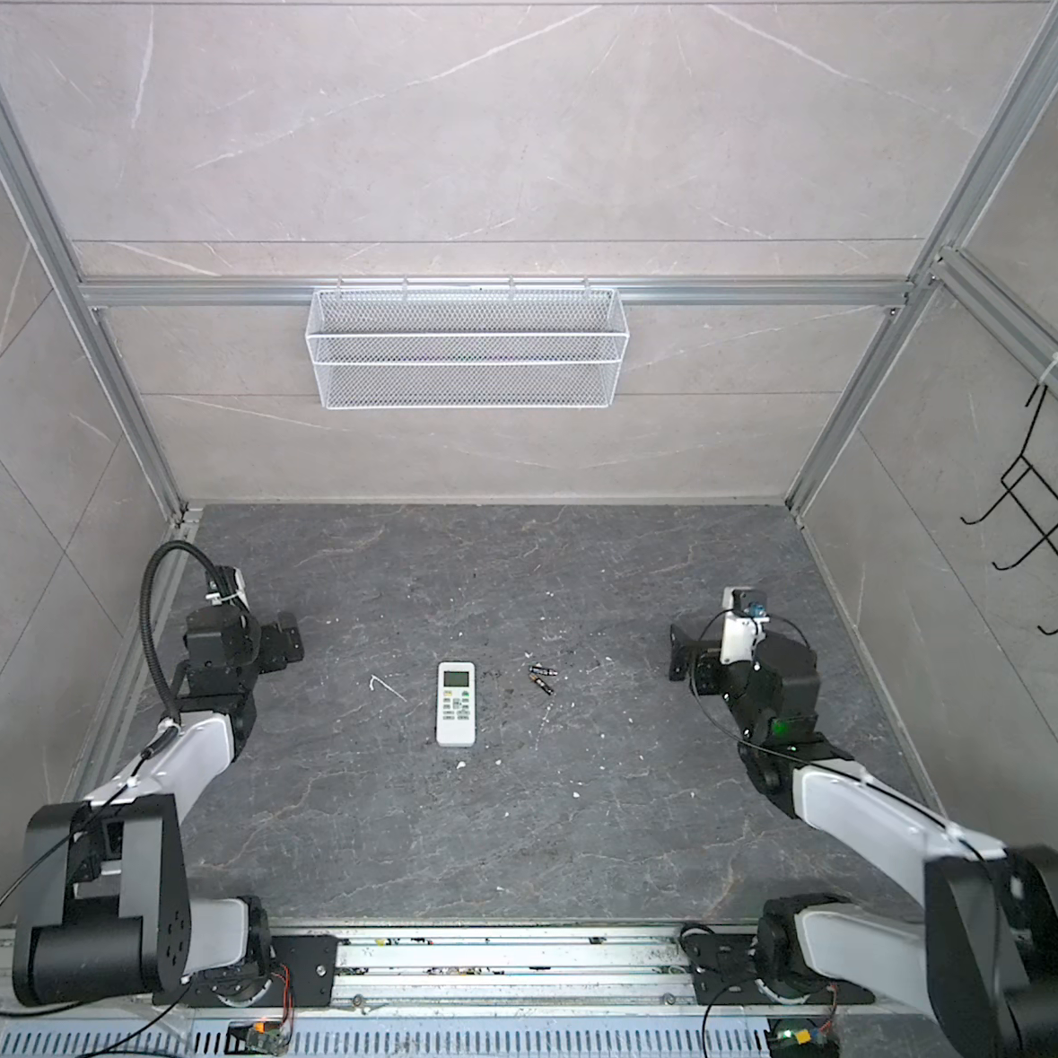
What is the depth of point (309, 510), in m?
1.23
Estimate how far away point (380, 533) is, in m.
1.19
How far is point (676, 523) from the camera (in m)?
1.21
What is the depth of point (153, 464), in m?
1.16
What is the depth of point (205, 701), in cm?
67.7
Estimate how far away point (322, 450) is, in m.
1.16
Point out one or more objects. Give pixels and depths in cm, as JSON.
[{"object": "white wire mesh basket", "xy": [411, 360], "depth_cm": 89.6}]
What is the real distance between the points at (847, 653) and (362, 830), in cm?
79.1
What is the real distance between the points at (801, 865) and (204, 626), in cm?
78.6
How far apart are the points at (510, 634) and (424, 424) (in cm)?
39.7
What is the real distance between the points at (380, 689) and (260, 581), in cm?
30.1
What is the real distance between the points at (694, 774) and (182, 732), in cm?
66.8
